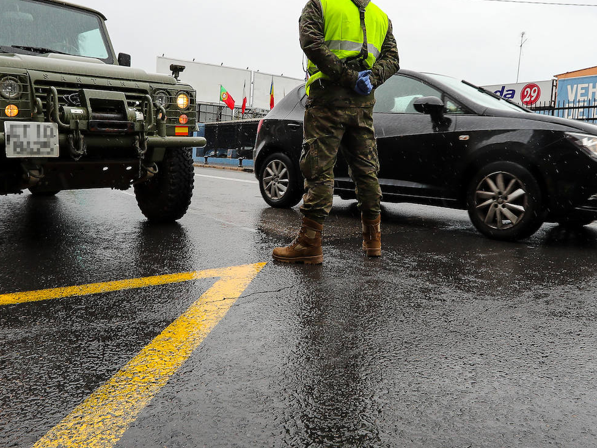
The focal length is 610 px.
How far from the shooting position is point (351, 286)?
3567 mm

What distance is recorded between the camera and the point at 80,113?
4136mm

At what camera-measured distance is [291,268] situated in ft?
13.2

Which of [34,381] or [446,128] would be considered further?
[446,128]

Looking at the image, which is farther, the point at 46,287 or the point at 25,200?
the point at 25,200

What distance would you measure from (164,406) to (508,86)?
85.8ft

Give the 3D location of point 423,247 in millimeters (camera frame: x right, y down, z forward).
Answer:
(1007, 186, 4999)

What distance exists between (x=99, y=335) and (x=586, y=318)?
236cm

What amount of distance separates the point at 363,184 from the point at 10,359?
276cm

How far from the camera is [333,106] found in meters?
4.13

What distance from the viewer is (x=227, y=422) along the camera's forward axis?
6.06ft

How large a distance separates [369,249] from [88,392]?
275cm

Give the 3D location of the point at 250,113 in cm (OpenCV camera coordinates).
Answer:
(-261, -593, 3252)

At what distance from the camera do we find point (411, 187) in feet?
19.5

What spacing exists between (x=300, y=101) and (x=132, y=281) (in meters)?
4.06

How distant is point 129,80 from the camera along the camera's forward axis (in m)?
4.61

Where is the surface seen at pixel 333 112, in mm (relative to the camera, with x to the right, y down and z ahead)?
(239, -758, 4139)

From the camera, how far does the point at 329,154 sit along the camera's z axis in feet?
13.6

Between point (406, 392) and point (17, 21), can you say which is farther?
point (17, 21)

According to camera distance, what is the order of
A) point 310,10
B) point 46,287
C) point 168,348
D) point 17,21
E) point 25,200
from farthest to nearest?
point 25,200 > point 17,21 > point 310,10 > point 46,287 > point 168,348

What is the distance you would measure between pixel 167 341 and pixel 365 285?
1437 mm

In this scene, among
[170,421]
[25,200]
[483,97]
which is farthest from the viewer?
[25,200]

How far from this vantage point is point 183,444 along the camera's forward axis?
1709 mm
